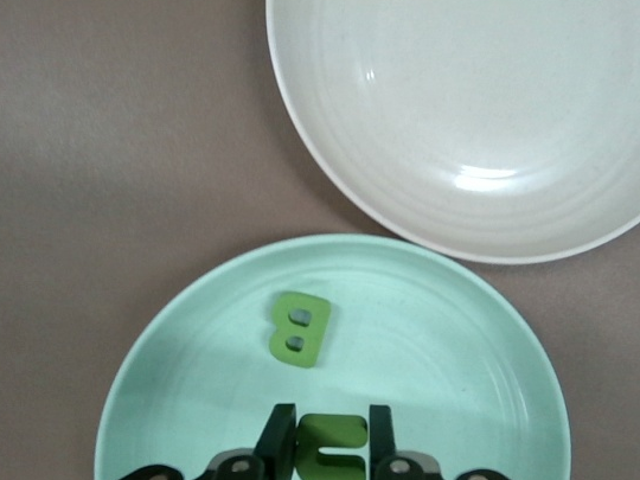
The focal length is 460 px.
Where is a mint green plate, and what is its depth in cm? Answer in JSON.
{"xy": [423, 340], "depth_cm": 21.1}
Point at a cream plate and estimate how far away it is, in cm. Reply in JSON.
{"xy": [513, 121], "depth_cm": 21.1}
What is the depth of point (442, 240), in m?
0.199
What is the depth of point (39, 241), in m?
0.200
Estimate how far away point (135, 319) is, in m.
0.206
